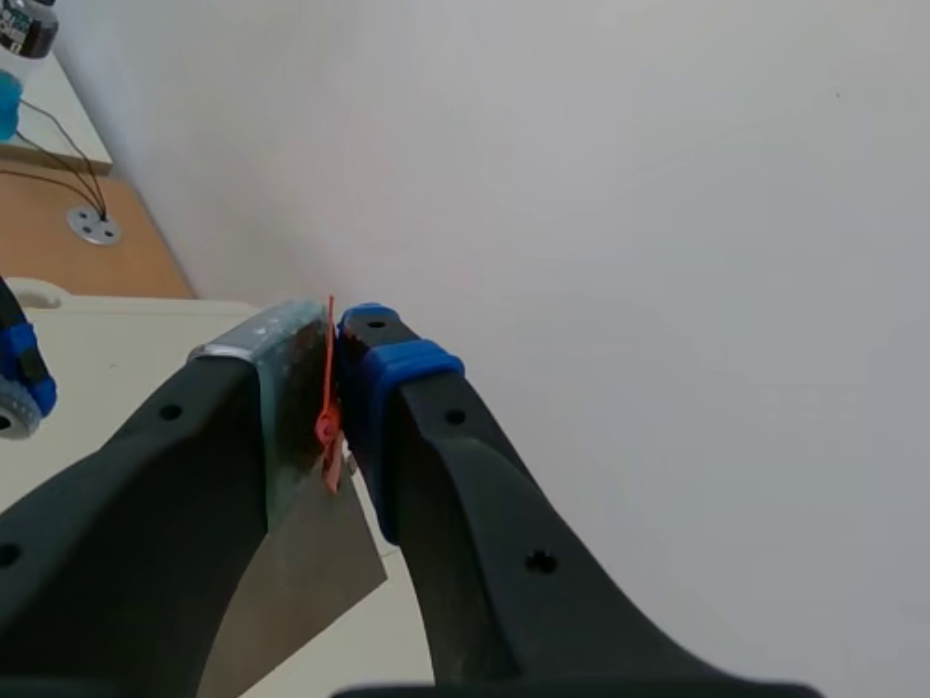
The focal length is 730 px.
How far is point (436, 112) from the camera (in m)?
0.757
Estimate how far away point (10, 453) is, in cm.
42.9
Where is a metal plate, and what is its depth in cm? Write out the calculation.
Location: (103, 233)
Opposite edges: (68, 212), (118, 240)
Size in the image = √((118 − 68)² + (240 − 212)²) = 57 px
Actual size ≈ 7.3 cm
Depth = focal length × actual size / size in the image = 730 × 7.3 / 57 = 93.5 cm
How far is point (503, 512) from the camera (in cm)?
7.2
